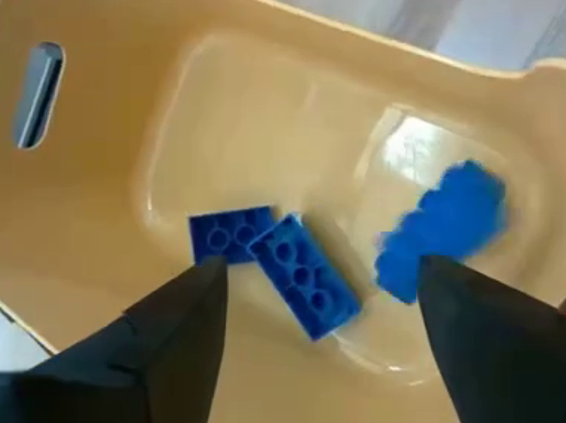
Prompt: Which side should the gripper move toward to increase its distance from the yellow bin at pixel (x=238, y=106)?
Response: Right

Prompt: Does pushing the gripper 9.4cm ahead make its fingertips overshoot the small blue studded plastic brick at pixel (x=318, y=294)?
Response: No

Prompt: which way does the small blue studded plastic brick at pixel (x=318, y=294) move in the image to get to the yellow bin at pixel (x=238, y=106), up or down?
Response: Up

